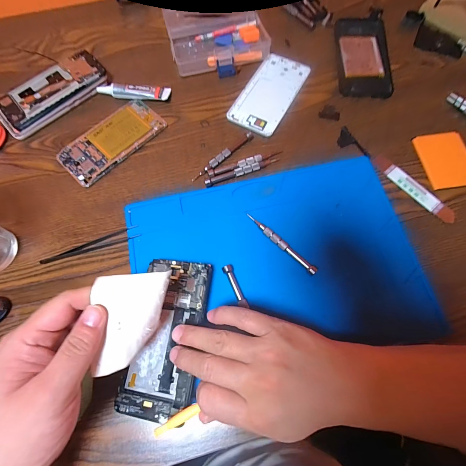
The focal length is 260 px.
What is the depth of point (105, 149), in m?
0.356
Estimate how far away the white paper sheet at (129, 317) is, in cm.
21.4
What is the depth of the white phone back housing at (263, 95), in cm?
38.8
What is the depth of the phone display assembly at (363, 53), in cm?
41.4
